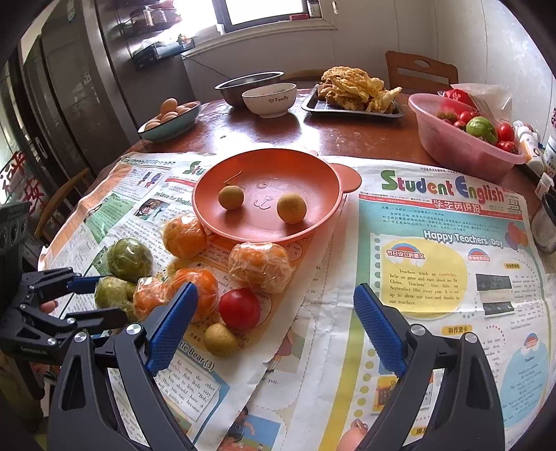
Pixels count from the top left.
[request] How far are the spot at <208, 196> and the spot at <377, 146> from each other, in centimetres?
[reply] roughly 24.0 centimetres
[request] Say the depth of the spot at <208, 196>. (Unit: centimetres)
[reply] roughly 22.4 centimetres
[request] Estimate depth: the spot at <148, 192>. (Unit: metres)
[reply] roughly 0.289 metres
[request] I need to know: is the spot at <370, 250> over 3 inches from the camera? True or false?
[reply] true
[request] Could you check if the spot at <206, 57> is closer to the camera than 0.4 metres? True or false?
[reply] false
